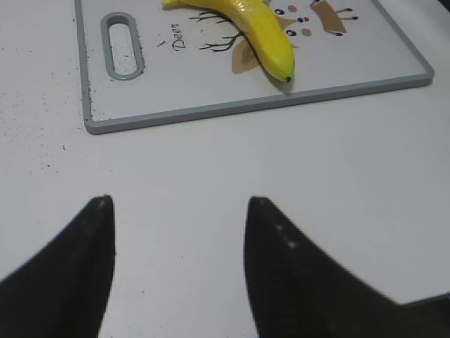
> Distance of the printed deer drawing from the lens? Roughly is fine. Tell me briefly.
That's 0.46 m.
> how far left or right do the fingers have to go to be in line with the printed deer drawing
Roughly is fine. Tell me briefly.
Probably 0.07 m right.
